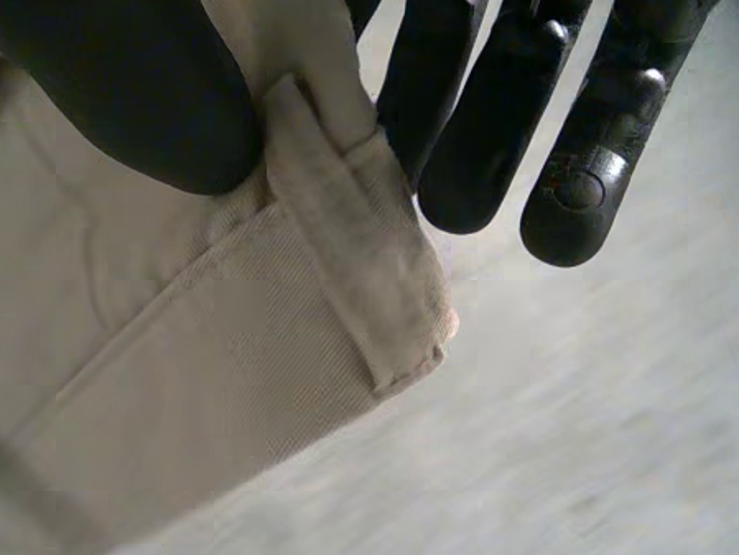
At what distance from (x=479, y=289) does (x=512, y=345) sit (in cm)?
6.7

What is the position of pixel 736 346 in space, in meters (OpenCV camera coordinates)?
(0.431, 0.081, 0.763)

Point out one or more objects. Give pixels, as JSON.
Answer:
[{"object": "shorts", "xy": [259, 336]}]

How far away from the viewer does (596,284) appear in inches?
28.82

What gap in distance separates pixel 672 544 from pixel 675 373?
0.584ft

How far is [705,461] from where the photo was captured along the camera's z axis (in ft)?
2.29

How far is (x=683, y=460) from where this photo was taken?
690 mm

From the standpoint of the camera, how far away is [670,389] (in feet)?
2.35

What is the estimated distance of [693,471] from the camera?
69.0cm

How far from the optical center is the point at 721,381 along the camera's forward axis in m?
0.74

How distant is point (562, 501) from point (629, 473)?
0.09m

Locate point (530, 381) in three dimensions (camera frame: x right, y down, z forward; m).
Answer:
(0.165, 0.106, 0.670)

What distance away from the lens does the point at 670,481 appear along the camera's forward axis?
67.8 centimetres

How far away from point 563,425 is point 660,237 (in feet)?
0.91

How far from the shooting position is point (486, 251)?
703mm
